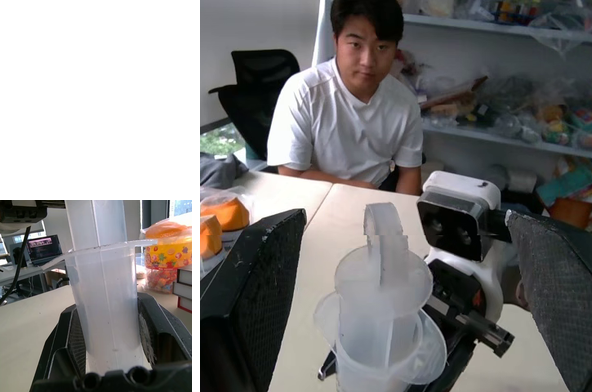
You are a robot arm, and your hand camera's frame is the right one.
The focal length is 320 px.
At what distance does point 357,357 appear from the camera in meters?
0.12

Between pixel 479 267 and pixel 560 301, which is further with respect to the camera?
pixel 479 267

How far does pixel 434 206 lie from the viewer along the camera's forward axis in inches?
7.93

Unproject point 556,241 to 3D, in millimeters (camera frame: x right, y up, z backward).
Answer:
(38, -11, -79)

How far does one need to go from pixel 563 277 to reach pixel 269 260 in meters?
0.07

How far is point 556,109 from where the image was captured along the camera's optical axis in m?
1.51

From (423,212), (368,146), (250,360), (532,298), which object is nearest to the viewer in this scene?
(250,360)

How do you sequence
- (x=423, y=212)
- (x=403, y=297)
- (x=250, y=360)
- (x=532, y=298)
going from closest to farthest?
(x=250, y=360) → (x=532, y=298) → (x=403, y=297) → (x=423, y=212)

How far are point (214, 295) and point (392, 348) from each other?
77 millimetres

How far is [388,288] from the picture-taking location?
114 mm

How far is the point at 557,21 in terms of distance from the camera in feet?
4.38

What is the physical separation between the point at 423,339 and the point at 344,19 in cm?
85.7

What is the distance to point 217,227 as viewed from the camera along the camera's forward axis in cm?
43.4

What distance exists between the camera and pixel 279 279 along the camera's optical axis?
78 mm

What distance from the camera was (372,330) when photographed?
0.11m

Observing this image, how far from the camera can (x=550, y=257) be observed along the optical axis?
82 millimetres

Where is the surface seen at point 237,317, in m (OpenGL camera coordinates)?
(-0.030, -0.023, -0.058)

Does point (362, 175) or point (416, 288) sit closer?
point (416, 288)

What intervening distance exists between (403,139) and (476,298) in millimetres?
844

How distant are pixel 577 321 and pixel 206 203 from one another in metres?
0.49

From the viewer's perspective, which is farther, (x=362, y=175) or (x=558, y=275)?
(x=362, y=175)

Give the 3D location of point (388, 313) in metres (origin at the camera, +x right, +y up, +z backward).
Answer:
(-0.003, -0.041, -0.110)

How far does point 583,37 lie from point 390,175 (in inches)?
36.57
